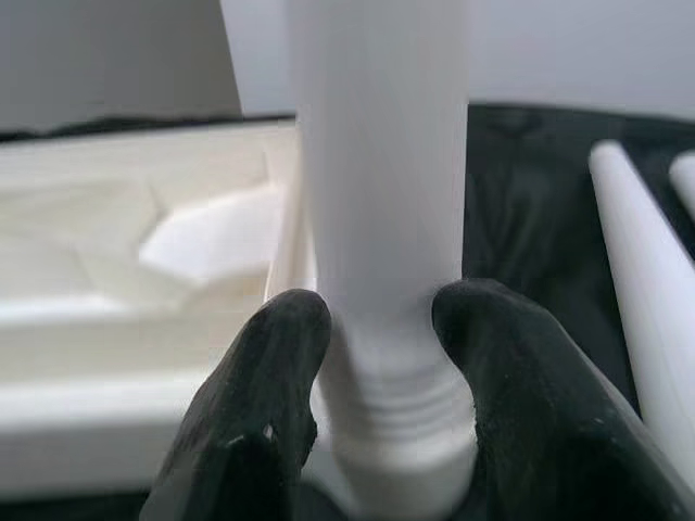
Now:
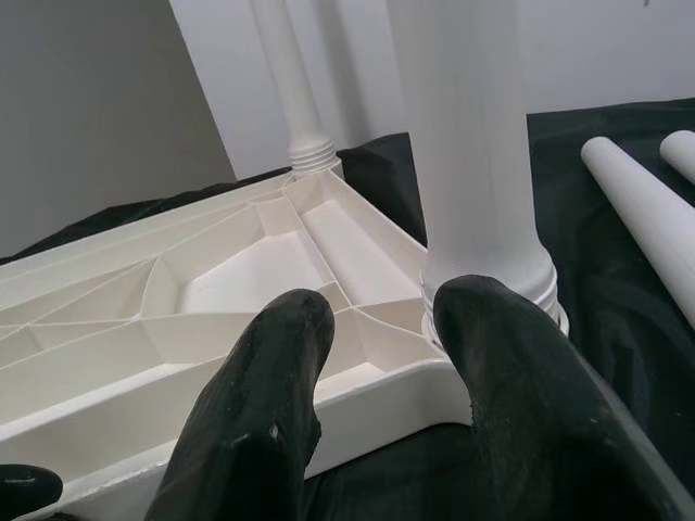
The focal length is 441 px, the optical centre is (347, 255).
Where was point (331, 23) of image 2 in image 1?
out of view
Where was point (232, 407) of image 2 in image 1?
on the gripper
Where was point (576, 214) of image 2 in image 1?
[556, 218]
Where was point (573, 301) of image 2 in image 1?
hidden
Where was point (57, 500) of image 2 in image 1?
out of view
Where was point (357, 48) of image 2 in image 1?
out of view
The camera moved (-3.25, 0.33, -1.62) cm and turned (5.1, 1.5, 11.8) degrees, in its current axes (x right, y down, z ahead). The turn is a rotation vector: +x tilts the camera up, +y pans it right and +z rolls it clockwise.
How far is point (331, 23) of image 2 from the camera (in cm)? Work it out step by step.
Match in image 1: out of view, so can't triangulate
Estimated depth ≈ 45.7 cm
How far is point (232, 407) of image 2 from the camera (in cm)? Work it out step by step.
Match in image 1: it moves with the camera, so can't triangulate
Estimated depth ≈ 6.0 cm
